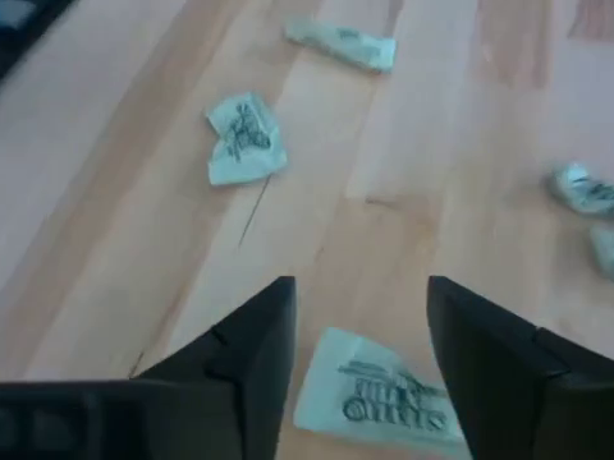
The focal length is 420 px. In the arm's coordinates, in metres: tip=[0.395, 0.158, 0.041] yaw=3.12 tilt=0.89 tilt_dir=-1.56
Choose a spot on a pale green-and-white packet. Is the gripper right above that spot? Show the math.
Pale green-and-white packet: pixel (250, 157)
Spot straight below the gripper: (365, 343)
Error right in the picture ≈ -0.047 m
Error up in the picture ≈ 0.077 m
Picture right, in the arm's axes = (cos(yaw), sin(yaw)) = (cos(3.12), sin(3.12)) = (-1.000, 0.022)
Picture up, in the arm's axes = (-sin(yaw), cos(yaw)) = (-0.022, -1.000)
Move = error right * picture right + error up * picture up = -0.047 * (-1.000, 0.022) + 0.077 * (-0.022, -1.000) = (0.045, -0.078) m
Target = tip + move = (0.395, 0.158) + (0.045, -0.078) = (0.440, 0.080) m
Length of the move = sqrt(0.045^2 + (-0.078)^2) = 0.090 m
Lined up (within 0.02 m)? 0.090 >= 0.02, so no
